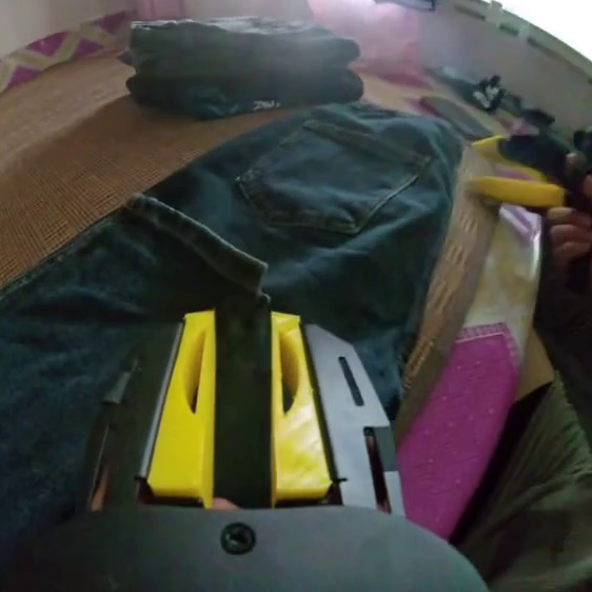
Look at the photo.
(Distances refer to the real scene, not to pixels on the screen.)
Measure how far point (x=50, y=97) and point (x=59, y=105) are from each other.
0.181 m
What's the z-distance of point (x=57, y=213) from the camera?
0.288 m
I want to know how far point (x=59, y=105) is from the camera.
0.527 m
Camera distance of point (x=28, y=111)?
0.531 m
